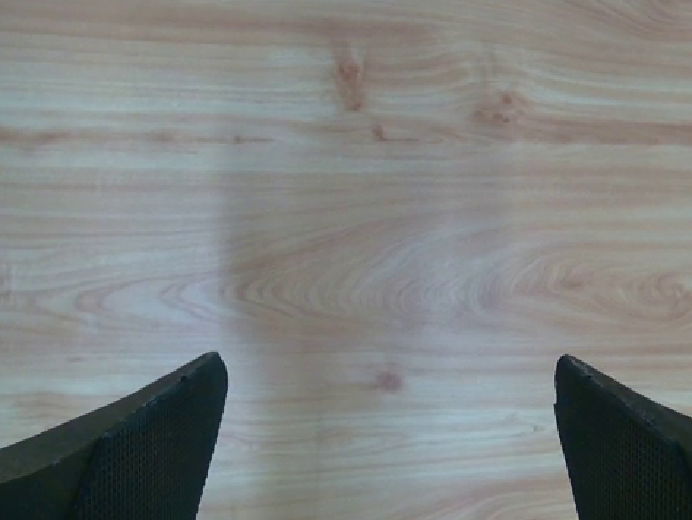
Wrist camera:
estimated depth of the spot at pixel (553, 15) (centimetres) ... 33
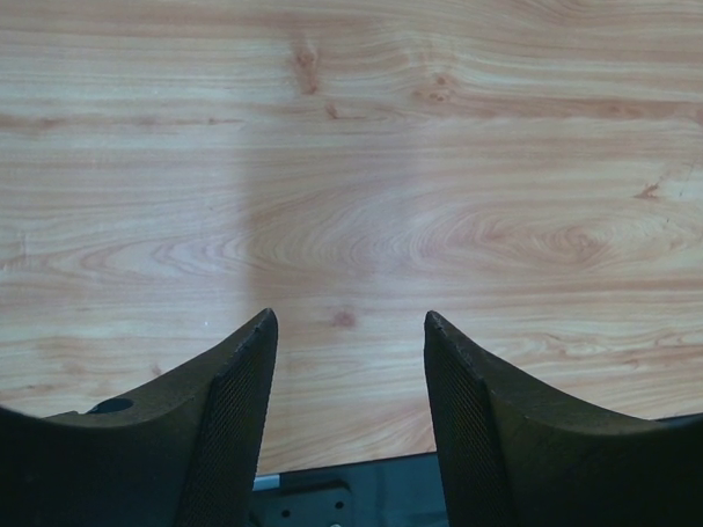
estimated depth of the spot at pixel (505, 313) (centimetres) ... 35
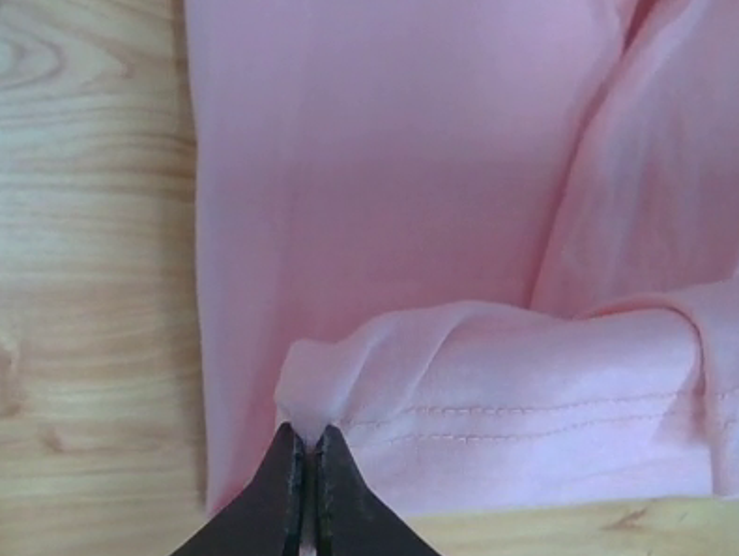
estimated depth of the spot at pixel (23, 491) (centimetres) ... 24
